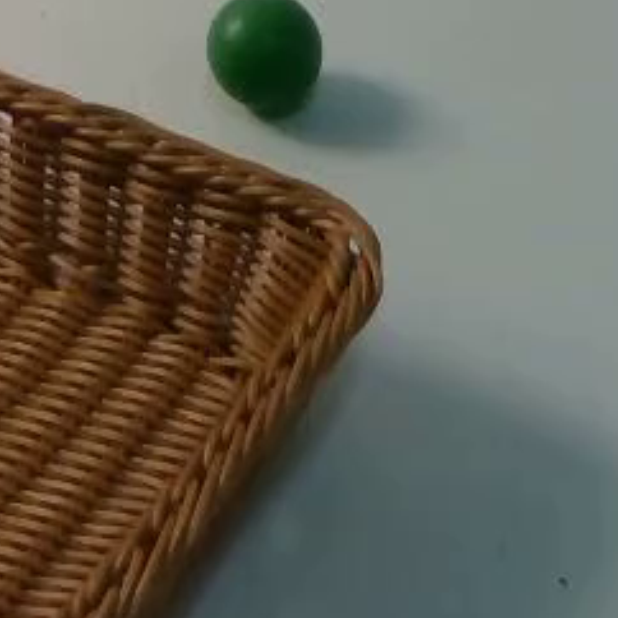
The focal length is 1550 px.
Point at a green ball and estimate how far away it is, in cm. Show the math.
Pixel: (261, 31)
Endpoints: (213, 26), (316, 77)
Span in the image = sqrt((316 - 213)**2 + (77 - 26)**2) = 115 px
Actual span ~ 4.2 cm
Distance = focal length * actual span / span in the image = 1550 * 4.2 / 115 = 56.6 cm
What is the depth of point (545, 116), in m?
0.597
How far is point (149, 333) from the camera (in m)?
0.511
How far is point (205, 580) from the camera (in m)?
0.457
